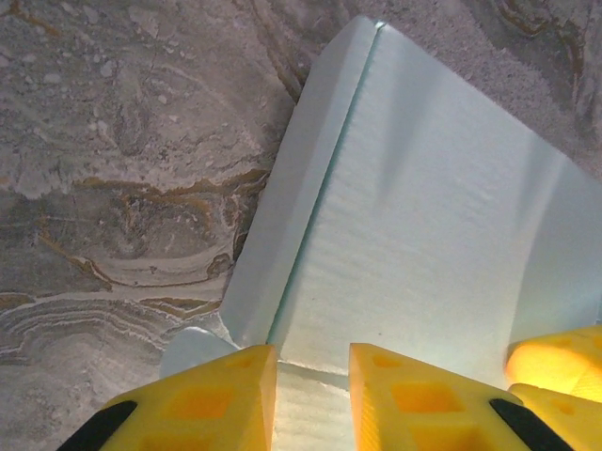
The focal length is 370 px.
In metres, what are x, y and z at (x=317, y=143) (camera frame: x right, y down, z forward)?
(0.003, -0.023, 0.101)

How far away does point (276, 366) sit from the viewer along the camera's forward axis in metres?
0.092

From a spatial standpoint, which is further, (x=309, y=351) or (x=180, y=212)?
(x=180, y=212)

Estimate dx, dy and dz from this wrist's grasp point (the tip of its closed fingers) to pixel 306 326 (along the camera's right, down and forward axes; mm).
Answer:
(-1, -8, 6)

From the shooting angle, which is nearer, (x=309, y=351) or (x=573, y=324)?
(x=309, y=351)

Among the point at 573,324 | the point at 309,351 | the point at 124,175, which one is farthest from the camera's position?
the point at 573,324

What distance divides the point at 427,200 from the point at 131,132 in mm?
98

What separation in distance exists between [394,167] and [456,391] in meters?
0.065

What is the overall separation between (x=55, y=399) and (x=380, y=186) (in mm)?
120

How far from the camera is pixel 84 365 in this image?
117mm

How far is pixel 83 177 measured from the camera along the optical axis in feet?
0.379

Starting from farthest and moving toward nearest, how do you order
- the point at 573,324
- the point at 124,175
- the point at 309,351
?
the point at 573,324
the point at 124,175
the point at 309,351

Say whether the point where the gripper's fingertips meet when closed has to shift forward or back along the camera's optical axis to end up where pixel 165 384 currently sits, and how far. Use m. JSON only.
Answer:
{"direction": "back", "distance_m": 0.023}

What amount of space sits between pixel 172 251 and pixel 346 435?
80 millimetres

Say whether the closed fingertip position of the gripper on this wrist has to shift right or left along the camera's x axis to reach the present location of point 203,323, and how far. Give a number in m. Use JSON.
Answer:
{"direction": "left", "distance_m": 0.038}

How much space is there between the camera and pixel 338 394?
0.340 ft

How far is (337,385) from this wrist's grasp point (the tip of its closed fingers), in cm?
1.6

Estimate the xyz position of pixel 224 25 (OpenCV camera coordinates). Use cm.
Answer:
(-2.9, -7.2, 13.2)

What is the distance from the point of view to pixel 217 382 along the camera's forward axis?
0.071 m

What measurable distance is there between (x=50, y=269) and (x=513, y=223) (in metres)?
0.156

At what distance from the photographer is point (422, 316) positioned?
4.58 inches

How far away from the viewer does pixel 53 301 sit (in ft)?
0.370

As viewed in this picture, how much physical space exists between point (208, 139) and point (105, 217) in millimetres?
43

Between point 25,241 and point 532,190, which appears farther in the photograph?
point 532,190

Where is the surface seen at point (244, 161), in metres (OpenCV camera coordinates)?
(-0.023, -0.024, 0.136)

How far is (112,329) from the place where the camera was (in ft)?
0.392

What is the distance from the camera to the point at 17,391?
11.0 centimetres
